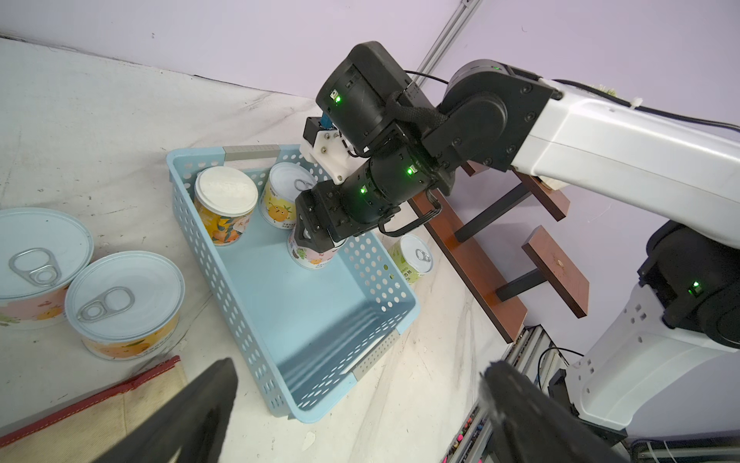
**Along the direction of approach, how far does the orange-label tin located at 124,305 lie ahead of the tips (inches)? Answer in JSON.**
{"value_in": 4.0}

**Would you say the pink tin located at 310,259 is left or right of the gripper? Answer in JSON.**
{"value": "left"}

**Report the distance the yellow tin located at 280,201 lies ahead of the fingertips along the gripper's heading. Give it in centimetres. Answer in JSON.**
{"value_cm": 27.8}

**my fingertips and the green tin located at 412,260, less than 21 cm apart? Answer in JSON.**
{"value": false}

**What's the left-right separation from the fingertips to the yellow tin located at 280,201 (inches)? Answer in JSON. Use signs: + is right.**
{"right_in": -4.6}

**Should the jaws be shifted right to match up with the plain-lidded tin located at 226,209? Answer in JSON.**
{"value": false}

